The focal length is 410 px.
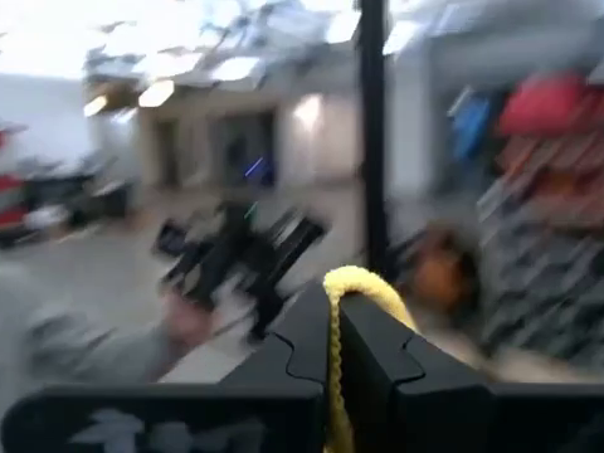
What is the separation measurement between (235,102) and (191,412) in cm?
423.6

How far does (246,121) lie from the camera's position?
4030 mm

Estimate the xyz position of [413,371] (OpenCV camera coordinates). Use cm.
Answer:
(1.7, 2.2, 6.2)

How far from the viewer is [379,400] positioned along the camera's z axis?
6.6 cm

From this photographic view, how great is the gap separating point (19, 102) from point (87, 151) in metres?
0.749

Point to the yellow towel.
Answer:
[355, 288]

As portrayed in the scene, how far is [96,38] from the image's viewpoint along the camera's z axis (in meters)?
3.995

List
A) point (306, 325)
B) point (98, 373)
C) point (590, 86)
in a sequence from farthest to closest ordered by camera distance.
point (590, 86)
point (98, 373)
point (306, 325)

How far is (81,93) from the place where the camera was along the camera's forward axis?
413.8cm

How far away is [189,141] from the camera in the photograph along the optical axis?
4.107 m

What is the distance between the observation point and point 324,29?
3.905 meters

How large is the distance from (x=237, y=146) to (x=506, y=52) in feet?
7.936

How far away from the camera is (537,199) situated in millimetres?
1907

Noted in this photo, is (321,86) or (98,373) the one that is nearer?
(98,373)

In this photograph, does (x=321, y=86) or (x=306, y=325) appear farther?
(x=321, y=86)

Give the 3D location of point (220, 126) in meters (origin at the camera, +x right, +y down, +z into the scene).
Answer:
(-0.814, -0.997, 4.060)

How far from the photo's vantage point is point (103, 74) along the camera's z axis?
13.341 ft

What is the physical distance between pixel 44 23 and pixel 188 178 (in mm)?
2049
